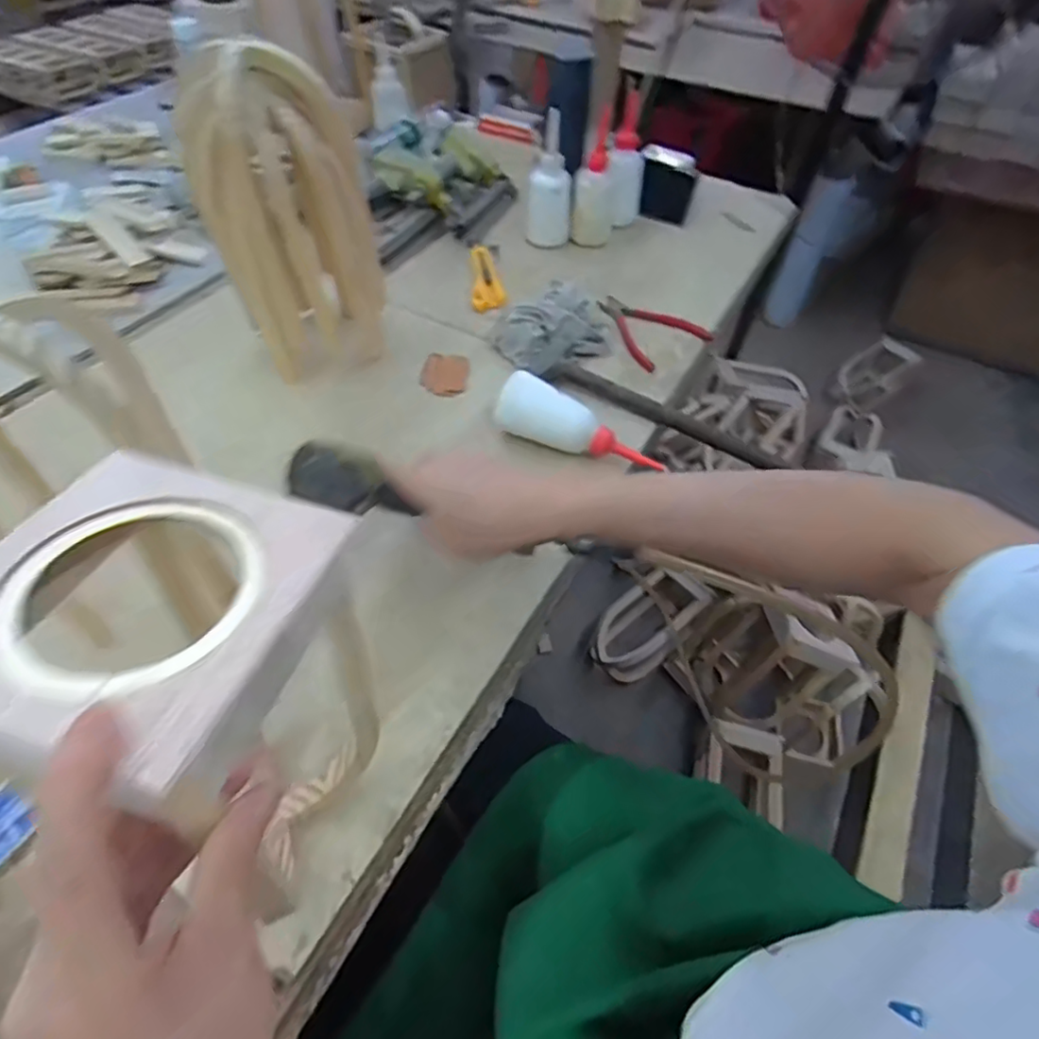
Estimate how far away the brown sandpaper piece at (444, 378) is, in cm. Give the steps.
Edge pixels: (420, 375), (469, 375)
Real size ≈ 5.8 cm
Apparent size = 469 - 420 = 49 px
Focal length ≈ 610 px
Distance from the camera = focal length × real size / apparent size = 610 × 5.8 / 49 = 72.2 cm
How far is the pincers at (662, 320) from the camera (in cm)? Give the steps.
Edge pixels: (598, 303), (714, 338)
Real size ≈ 15.5 cm
Apparent size = √((714 - 598)² + (338 - 303)²) = 121 px
Distance from the camera = focal length × real size / apparent size = 610 × 15.5 / 121 = 78.1 cm
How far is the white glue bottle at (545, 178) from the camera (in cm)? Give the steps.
Edge pixels: (551, 108), (546, 249)
Real size ≈ 19.9 cm
Apparent size = √((551 - 546)² + (249 - 108)²) = 141 px
Distance from the camera = focal length × real size / apparent size = 610 × 19.9 / 141 = 86.1 cm
